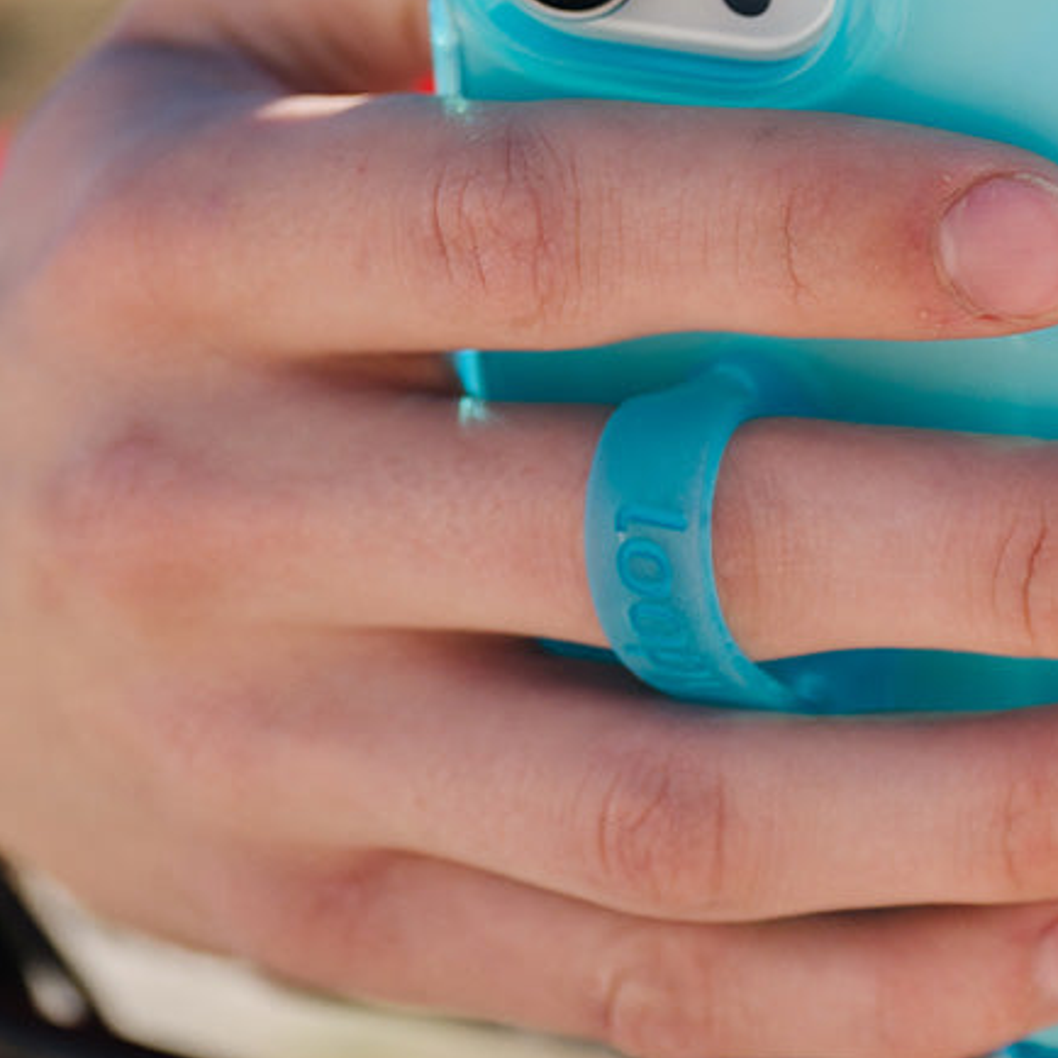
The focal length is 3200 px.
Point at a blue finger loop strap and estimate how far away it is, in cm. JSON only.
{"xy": [674, 537], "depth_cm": 29.7}
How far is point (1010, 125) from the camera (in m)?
0.30
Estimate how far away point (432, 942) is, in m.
0.33
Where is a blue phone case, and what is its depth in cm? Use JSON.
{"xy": [898, 8], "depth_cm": 30.3}
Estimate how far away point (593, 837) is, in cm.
31.3
